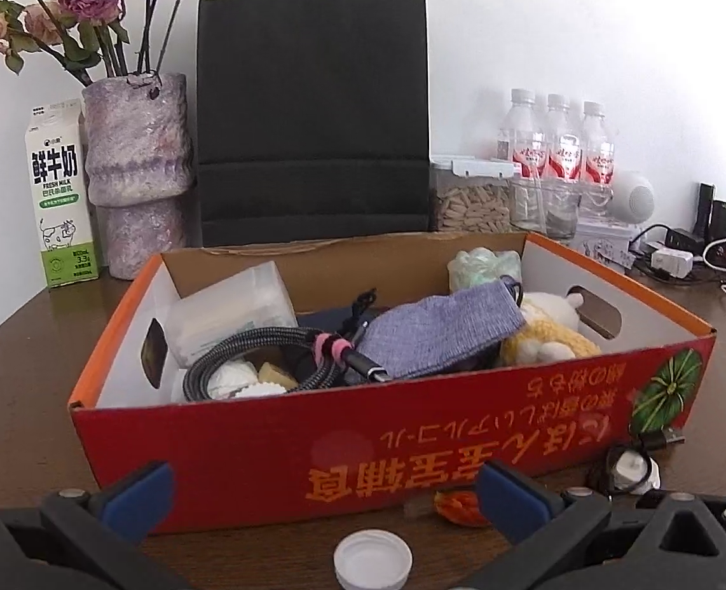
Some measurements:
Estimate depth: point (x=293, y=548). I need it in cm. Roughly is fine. Approximately 18 centimeters.
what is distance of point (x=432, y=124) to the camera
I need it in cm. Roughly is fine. Its depth is about 62 centimeters.
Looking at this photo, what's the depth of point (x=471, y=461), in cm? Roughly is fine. Approximately 20 centimeters.
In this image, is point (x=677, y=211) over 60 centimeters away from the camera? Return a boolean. True
